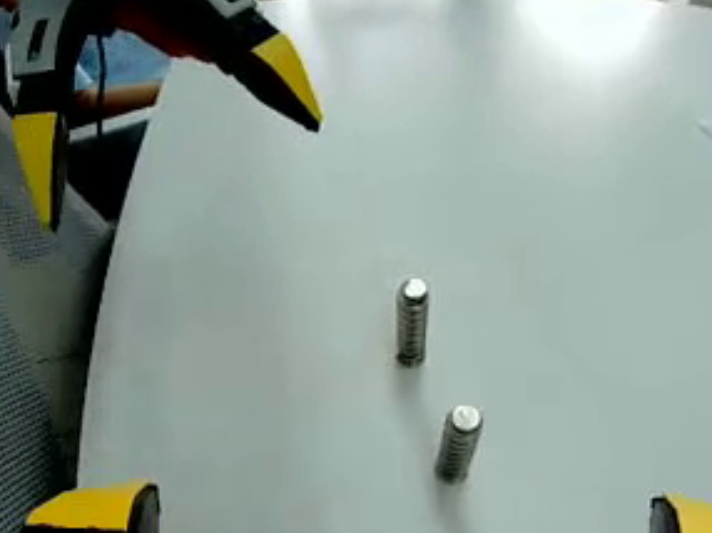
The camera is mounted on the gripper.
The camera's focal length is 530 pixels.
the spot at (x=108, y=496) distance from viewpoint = 12.8 centimeters
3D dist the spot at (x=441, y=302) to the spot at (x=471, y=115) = 22.7 centimeters
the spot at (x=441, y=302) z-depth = 31.9 centimeters
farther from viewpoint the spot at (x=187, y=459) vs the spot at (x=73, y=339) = the spot at (x=73, y=339)
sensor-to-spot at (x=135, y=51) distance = 96.9 centimeters
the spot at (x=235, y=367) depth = 29.2 centimeters
